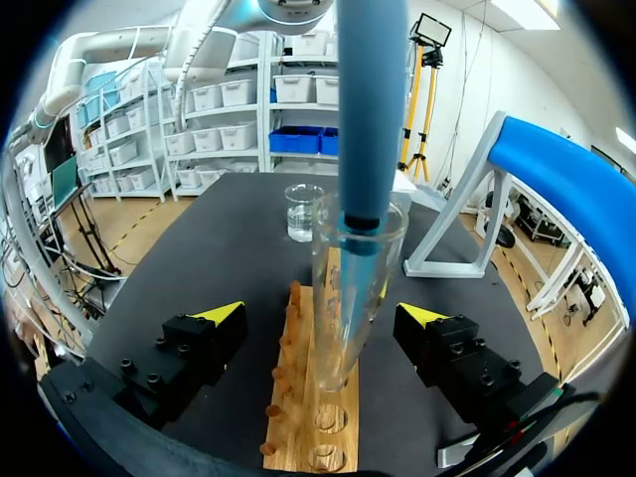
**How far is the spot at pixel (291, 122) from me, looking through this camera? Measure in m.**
2.019

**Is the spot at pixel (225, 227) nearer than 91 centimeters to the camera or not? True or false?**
True

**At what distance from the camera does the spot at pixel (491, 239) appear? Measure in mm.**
254

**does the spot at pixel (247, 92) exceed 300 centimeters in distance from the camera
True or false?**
False

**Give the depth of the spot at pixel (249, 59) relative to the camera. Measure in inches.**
51.2

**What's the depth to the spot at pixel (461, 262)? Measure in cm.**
33.5

